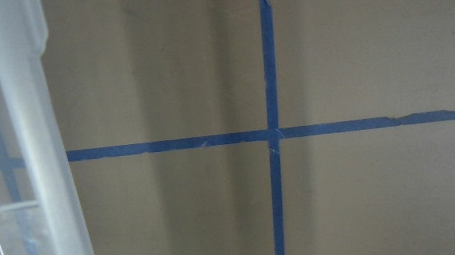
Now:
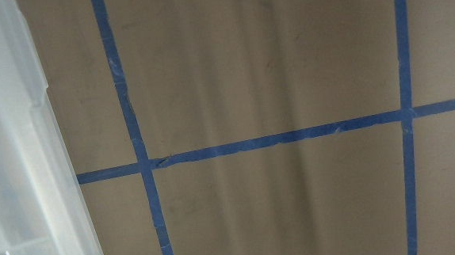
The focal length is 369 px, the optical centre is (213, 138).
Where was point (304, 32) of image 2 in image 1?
[170, 43]
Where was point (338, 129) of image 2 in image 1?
[205, 143]
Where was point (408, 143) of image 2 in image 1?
[275, 163]
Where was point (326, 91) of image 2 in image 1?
[192, 104]
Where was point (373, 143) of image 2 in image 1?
[240, 160]
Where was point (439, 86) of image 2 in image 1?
[305, 110]
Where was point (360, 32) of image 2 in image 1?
[226, 50]
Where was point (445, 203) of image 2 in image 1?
[311, 224]
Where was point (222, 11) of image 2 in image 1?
[85, 14]
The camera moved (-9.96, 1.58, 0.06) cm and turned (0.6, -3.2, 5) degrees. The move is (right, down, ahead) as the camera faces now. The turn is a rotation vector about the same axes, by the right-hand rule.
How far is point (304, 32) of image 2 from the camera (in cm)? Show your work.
In image 1: (170, 43)
Lens distortion: small
Corrected for the turn = (170, 43) rotated by (-0.6, 3.2, -5) degrees = (183, 51)
Shift in x = 183 - 304 = -121 px
Pixels from centre = 183 - 213 = -30 px
Depth = (focal length · move right - pixels from centre · move ahead) / shift = (369 · (-9.96) - (-30) · 0.06) / (-121) = (-3675.24 - (-1.8)) / (-121) = -3673.44 / (-121) = 30.4 cm
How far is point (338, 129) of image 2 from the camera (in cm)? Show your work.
In image 1: (205, 143)
Lens distortion: small
Corrected for the turn = (205, 143) rotated by (-0.6, 3.2, -5) degrees = (226, 147)
Shift in x = 226 - 338 = -112 px
Pixels from centre = 226 - 213 = 13 px
Depth = (focal length · move right - pixels from centre · move ahead) / shift = (369 · (-9.96) - 13 · 0.06) / (-112) = (-3675.24 - 0.78) / (-112) = -3676.02 / (-112) = 32.8 cm
